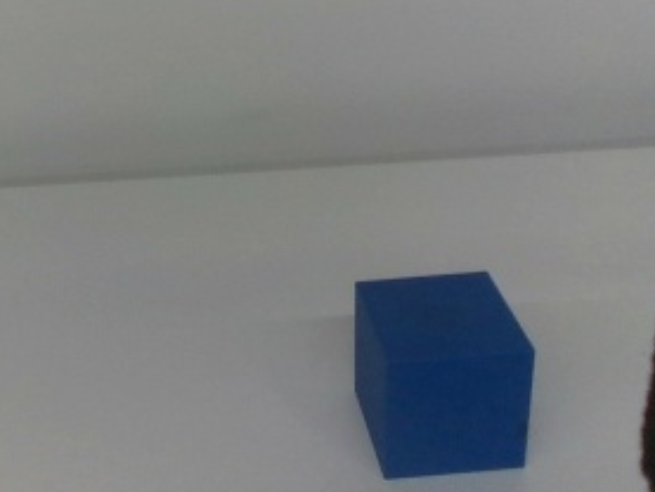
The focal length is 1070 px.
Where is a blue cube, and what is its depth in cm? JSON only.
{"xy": [445, 355], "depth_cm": 35.4}
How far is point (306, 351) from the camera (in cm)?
44.5
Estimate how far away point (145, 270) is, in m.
0.508
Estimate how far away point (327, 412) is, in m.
0.410
